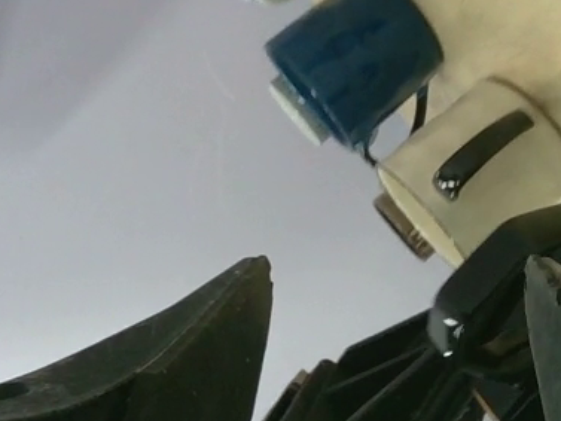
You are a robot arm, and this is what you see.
the spot at x=423, y=143 further from lens than the spot at x=238, y=206
(a) Yes
(b) No
=> (b)
the spot at x=63, y=274 further from lens than the spot at x=357, y=109
(a) Yes
(b) No
=> (a)
the spot at x=305, y=420 further from lens than the spot at x=119, y=267
(a) Yes
(b) No
=> (b)
Estimate how far from the lens the spot at x=122, y=296 is.
(a) 27.5 inches
(b) 53.0 inches
(c) 14.2 inches
(d) 102.5 inches
=> (a)
What's the length of the vector from the spot at x=122, y=296 to the spot at x=238, y=206?
(a) 5.8 inches
(b) 3.9 inches
(c) 2.6 inches
(d) 1.8 inches
=> (a)
